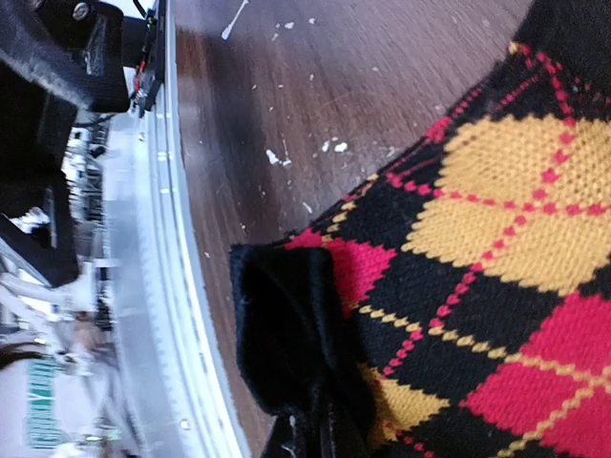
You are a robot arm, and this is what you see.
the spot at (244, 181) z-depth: 14.2cm
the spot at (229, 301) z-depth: 15.5cm
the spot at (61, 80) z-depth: 6.3cm
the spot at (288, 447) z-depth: 6.1cm
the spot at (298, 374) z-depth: 8.0cm
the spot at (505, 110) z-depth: 5.3cm
